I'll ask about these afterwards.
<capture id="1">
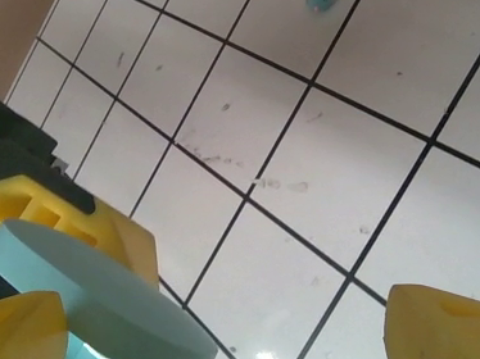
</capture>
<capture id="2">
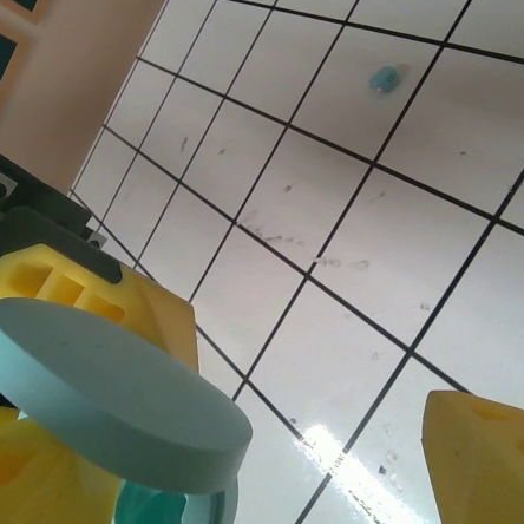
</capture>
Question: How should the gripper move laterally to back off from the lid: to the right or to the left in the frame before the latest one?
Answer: Right.

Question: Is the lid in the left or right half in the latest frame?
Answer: Left.

